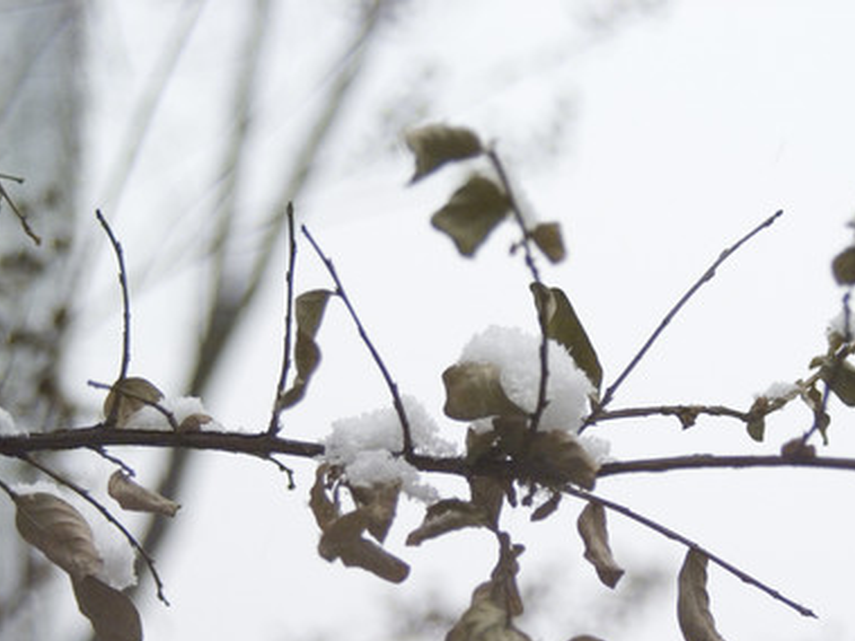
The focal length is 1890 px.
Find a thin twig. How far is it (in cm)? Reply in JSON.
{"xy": [538, 281], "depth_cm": 51.3}
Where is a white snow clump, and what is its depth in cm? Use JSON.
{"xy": [526, 375], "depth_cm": 57.3}
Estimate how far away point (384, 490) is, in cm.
57.0
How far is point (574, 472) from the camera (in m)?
0.54
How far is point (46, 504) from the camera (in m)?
0.61
